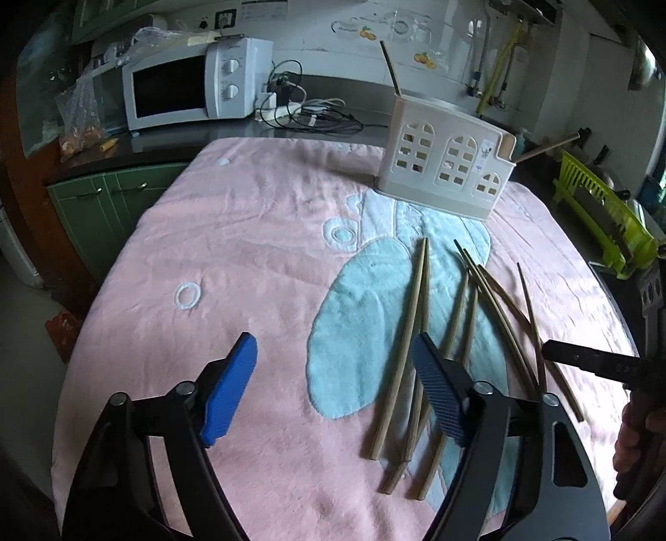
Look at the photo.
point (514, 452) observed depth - 13.0 cm
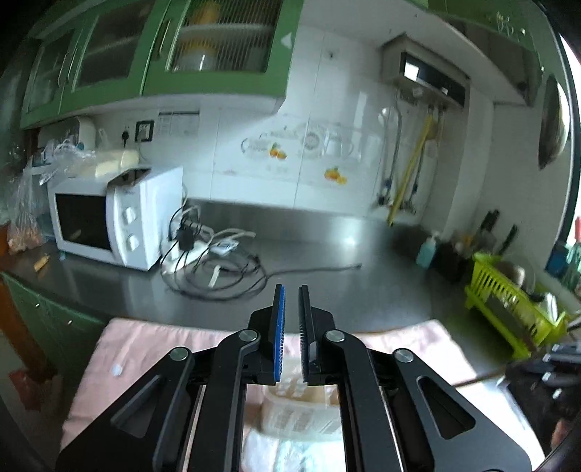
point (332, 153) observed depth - 82.5 cm
